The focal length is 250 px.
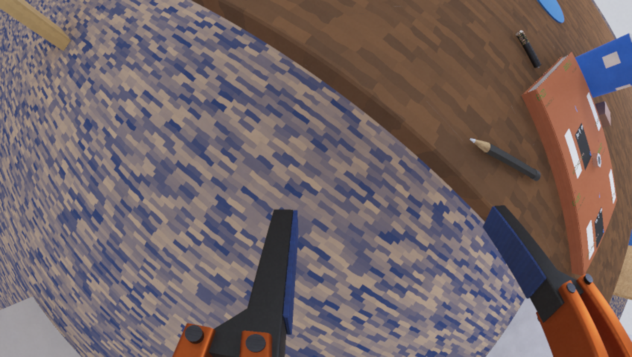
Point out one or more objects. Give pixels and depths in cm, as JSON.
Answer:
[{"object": "pencil", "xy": [507, 159], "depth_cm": 16.1}, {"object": "book", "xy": [574, 155], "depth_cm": 16.1}, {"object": "nut", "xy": [596, 160], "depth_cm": 16.0}, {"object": "battery", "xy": [528, 49], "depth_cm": 17.5}]

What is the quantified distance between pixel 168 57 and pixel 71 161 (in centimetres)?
59.6

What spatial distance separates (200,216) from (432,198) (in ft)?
2.540

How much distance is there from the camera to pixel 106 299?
66.2 centimetres

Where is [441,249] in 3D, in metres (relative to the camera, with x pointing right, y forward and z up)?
(0.452, 0.796, -0.256)

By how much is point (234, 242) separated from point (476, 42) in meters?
0.760

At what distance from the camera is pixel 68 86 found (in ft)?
2.194

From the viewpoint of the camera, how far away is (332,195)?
76.5 centimetres

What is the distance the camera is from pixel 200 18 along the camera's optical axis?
29.21 inches

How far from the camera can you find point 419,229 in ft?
2.589

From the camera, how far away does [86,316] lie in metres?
0.639

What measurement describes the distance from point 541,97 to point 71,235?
1350 mm

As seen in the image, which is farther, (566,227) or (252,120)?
(252,120)

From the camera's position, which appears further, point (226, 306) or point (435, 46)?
point (226, 306)

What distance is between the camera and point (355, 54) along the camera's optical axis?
16.1cm

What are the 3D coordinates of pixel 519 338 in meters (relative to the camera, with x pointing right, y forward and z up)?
(0.952, 0.711, -0.750)

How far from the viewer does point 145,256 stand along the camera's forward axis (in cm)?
69.4

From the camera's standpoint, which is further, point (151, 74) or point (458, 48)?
point (151, 74)
